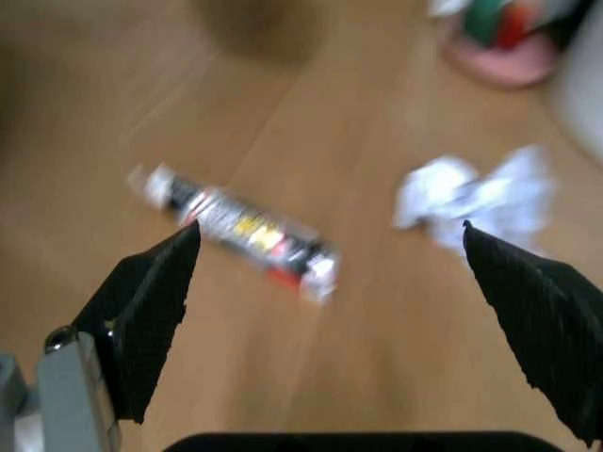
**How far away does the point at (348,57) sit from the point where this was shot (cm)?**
56.3 centimeters.

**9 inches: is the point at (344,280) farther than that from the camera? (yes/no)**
Yes.

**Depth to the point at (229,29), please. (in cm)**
55.7 centimeters.

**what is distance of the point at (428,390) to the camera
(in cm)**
27.7 centimeters.

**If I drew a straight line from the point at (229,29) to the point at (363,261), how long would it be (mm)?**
423 millimeters.

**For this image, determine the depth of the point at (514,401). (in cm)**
28.2 centimeters.

